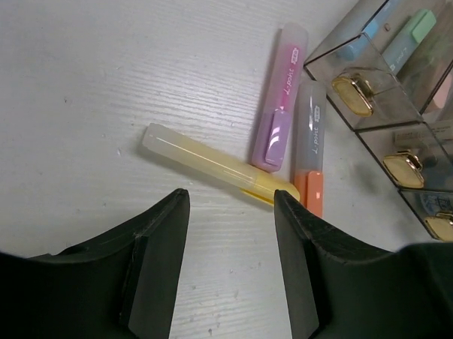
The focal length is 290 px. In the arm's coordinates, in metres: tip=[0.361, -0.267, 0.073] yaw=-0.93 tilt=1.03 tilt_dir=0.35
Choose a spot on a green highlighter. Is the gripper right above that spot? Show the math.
Green highlighter: pixel (415, 31)
Spot straight below the gripper: (195, 192)
Gap right in the image: about 0.207 m
Gap up in the image: about 0.152 m
Image right, in the arm's axes = (cos(yaw), sin(yaw)) = (cos(-0.93), sin(-0.93)) = (0.598, -0.802)
Image up, in the arm's axes = (-sin(yaw), cos(yaw)) = (0.802, 0.598)
Move = gap right * image right + gap up * image up = 0.207 * (0.598, -0.802) + 0.152 * (0.802, 0.598) = (0.246, -0.075) m
Goal = tip + move = (0.361, -0.267) + (0.246, -0.075) = (0.607, -0.342) m
Distance to move = sqrt(0.246^2 + (-0.075)^2) = 0.257 m
Lined up (within 0.02 m)? 0.257 >= 0.02, so no
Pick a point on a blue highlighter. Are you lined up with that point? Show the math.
Blue highlighter: pixel (349, 52)
Spot straight below the gripper: (195, 192)
Gap right in the image: about 0.094 m
Gap up in the image: about 0.098 m
Image right, in the arm's axes = (cos(yaw), sin(yaw)) = (cos(-0.93), sin(-0.93)) = (0.598, -0.802)
Image up, in the arm's axes = (-sin(yaw), cos(yaw)) = (0.802, 0.598)
Move = gap right * image right + gap up * image up = 0.094 * (0.598, -0.802) + 0.098 * (0.802, 0.598) = (0.135, -0.017) m
Goal = tip + move = (0.361, -0.267) + (0.135, -0.017) = (0.496, -0.284) m
Distance to move = sqrt(0.135^2 + (-0.017)^2) = 0.136 m
Lined up (within 0.02 m)? 0.136 >= 0.02, so no
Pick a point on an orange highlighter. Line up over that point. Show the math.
Orange highlighter: pixel (311, 97)
Spot straight below the gripper: (195, 192)
Gap right in the image: about 0.091 m
Gap up in the image: about 0.075 m
Image right, in the arm's axes = (cos(yaw), sin(yaw)) = (cos(-0.93), sin(-0.93)) = (0.598, -0.802)
Image up, in the arm's axes = (-sin(yaw), cos(yaw)) = (0.802, 0.598)
Move = gap right * image right + gap up * image up = 0.091 * (0.598, -0.802) + 0.075 * (0.802, 0.598) = (0.115, -0.028) m
Goal = tip + move = (0.361, -0.267) + (0.115, -0.028) = (0.476, -0.295) m
Distance to move = sqrt(0.115^2 + (-0.028)^2) = 0.118 m
Lined up to begin with (within 0.02 m)? 0.118 >= 0.02, so no
